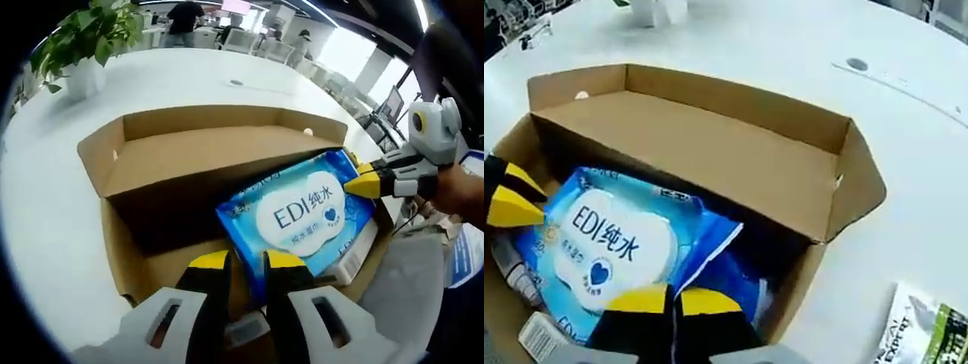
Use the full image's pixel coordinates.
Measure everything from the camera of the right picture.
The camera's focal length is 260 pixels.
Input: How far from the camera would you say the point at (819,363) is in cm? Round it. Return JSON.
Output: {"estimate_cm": 15}
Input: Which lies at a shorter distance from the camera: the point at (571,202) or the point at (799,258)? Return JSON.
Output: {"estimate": "point at (799,258)"}
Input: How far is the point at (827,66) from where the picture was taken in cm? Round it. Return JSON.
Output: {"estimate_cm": 36}
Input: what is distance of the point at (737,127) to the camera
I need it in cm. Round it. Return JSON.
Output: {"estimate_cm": 25}
